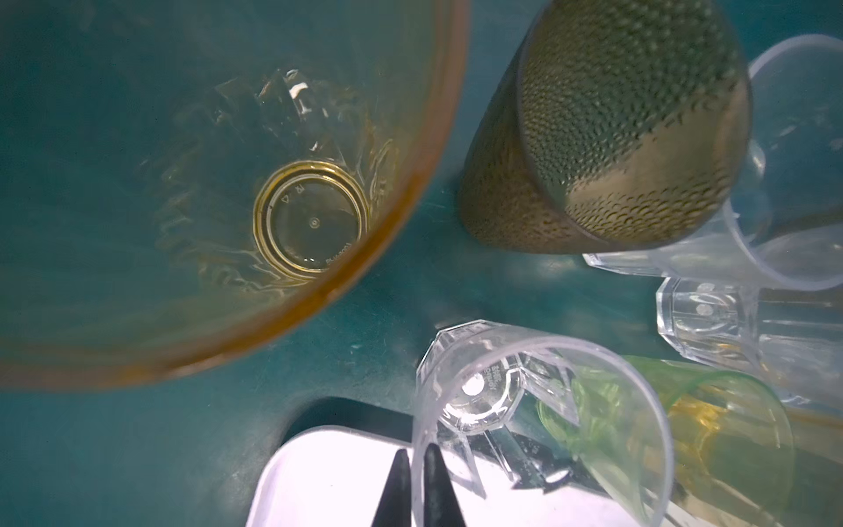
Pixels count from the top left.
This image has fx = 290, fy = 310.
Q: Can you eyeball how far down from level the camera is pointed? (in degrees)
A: 80
